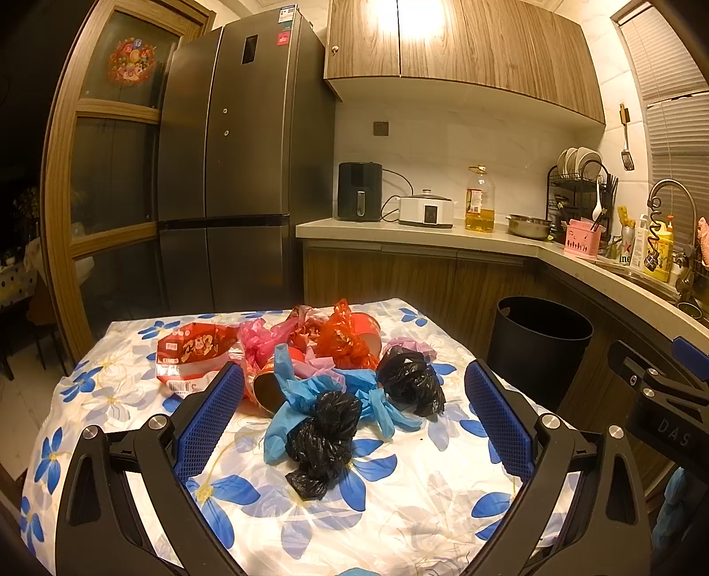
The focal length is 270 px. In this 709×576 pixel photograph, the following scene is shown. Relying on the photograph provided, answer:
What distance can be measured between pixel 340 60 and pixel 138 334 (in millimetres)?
1357

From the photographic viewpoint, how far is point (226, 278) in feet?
3.413

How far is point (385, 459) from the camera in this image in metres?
0.251

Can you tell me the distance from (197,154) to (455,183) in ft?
4.285

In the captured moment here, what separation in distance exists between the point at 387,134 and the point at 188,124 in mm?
1048

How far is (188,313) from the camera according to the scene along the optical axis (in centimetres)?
114.6

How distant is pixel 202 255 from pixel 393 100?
1.299 meters

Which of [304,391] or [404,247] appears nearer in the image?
[304,391]

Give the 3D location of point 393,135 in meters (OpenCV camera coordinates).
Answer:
(0.230, -0.870, 1.363)

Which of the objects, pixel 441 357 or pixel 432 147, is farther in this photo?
pixel 432 147

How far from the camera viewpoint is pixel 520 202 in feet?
4.357

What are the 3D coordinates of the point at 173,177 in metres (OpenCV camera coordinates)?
(-0.792, -0.496, 0.952)

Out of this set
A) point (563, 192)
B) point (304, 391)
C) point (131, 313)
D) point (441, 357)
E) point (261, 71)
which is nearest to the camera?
point (304, 391)

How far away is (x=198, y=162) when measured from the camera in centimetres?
90.9

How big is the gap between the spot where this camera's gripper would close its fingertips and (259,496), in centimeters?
18.6

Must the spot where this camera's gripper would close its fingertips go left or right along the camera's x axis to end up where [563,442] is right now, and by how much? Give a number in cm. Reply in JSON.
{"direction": "right", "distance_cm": 6.1}

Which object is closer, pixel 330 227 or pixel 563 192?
pixel 330 227

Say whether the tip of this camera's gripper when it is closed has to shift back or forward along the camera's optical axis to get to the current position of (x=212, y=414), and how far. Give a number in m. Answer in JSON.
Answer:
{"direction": "back", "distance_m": 0.050}

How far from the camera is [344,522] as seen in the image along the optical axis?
0.577 ft

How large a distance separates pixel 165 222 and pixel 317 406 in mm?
1244

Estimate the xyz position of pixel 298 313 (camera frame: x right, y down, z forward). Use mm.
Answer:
(-88, 39, 442)

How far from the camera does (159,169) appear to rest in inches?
37.57

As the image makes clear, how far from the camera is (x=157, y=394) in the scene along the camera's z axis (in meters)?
0.285

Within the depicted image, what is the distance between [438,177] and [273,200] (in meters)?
0.952

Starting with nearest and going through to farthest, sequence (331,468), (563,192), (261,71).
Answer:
1. (331,468)
2. (261,71)
3. (563,192)

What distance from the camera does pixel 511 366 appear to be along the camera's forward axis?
425mm

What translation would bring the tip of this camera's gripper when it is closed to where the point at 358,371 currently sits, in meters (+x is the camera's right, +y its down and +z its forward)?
(0.008, 0.069, 0.207)
